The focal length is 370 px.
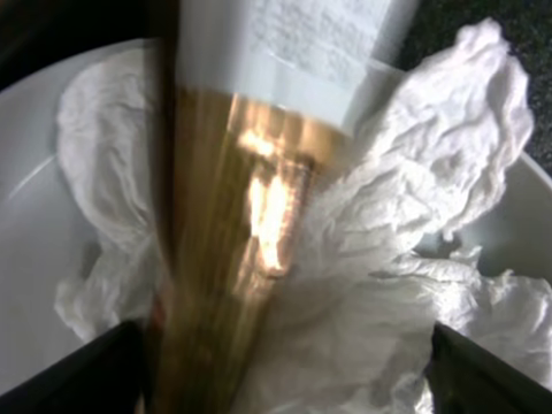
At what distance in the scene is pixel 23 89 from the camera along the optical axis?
3.20 inches

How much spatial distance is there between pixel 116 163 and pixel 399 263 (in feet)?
0.226

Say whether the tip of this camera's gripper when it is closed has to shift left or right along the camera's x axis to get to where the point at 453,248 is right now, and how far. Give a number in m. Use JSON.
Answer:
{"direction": "right", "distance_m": 0.041}

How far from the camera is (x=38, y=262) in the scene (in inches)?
4.01

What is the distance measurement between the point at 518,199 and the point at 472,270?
19 mm

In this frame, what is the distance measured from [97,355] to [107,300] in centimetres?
2.3

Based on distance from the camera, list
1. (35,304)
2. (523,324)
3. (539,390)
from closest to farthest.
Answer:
(539,390) < (523,324) < (35,304)

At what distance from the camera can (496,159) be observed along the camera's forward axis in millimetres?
78

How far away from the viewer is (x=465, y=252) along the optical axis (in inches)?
3.44

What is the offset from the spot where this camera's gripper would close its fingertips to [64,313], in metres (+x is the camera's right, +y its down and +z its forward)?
(-0.060, -0.005, 0.009)

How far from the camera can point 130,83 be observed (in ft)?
0.262

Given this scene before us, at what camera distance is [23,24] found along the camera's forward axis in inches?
3.27

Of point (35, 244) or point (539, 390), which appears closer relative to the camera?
point (539, 390)

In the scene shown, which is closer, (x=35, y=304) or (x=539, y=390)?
(x=539, y=390)

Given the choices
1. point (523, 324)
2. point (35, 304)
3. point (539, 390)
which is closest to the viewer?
point (539, 390)

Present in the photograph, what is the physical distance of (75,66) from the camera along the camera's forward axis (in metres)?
0.078

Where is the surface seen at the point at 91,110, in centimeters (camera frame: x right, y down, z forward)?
(-4.1, -2.1, 8.3)

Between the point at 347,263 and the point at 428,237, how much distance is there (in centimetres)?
2.1

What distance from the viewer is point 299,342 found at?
8.3 cm

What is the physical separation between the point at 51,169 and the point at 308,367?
0.078m

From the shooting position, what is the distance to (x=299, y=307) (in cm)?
8.4

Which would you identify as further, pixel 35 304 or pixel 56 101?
pixel 35 304

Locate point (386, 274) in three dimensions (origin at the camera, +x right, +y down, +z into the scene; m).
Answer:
(0.025, 0.015, 0.085)

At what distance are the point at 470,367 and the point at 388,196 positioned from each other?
0.124 feet

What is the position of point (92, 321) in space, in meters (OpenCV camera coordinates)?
(-0.048, 0.030, 0.098)

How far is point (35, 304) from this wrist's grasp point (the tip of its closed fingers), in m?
0.070
